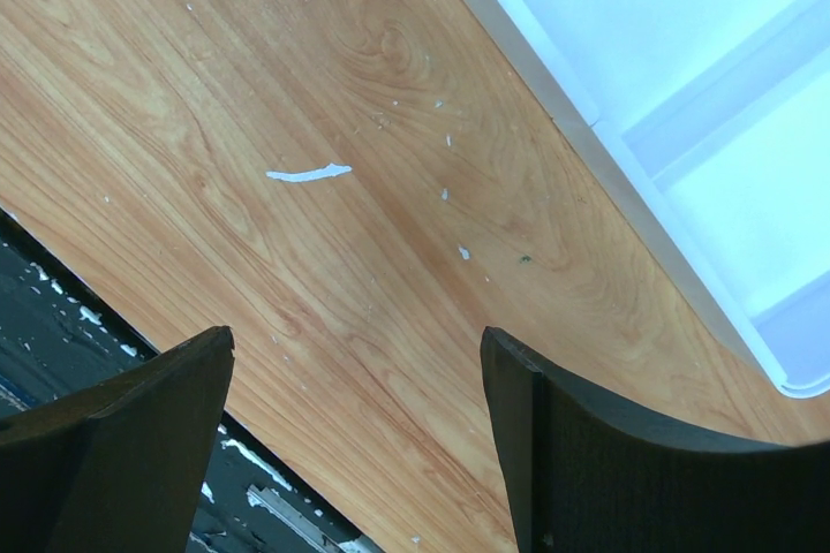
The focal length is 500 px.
Relative to the jaws, the side-to-side position of the white tray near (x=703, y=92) is 13 cm to the right.
Counting only the direction the gripper points, the white tray is ahead of the jaw tips by 9 cm.
